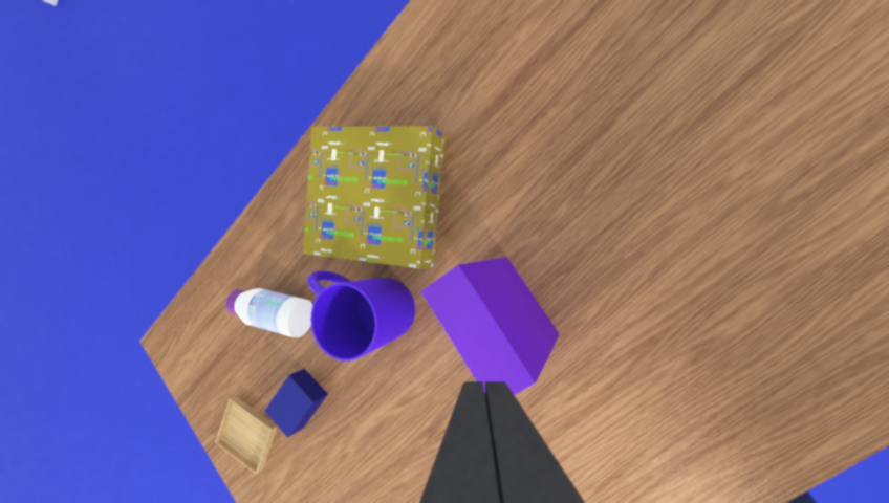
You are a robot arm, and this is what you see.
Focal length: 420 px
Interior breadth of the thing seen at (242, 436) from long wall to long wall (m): 0.062
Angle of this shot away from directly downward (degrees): 21
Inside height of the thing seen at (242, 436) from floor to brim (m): 0.008
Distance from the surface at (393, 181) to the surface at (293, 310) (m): 0.183
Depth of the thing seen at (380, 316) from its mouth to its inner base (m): 0.076
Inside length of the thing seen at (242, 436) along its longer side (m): 0.071
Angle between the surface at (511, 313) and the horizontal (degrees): 90
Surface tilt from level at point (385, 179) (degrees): 0
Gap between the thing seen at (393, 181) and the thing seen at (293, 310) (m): 0.054
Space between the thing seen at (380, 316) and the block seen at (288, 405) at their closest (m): 0.096
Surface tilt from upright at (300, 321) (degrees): 0
